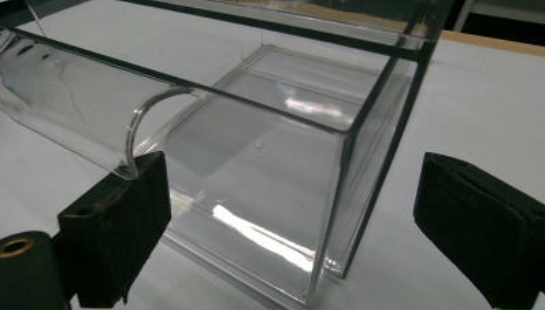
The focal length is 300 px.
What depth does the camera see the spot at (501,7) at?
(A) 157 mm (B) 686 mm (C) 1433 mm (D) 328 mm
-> (C)
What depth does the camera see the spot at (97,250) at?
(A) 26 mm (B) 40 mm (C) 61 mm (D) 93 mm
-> (C)
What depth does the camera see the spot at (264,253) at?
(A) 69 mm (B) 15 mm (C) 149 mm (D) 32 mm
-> (C)
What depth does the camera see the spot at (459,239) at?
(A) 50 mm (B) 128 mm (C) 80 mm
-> (C)
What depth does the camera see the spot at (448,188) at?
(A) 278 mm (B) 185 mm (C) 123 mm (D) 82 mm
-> (D)
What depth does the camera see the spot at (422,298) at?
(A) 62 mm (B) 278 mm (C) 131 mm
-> (C)
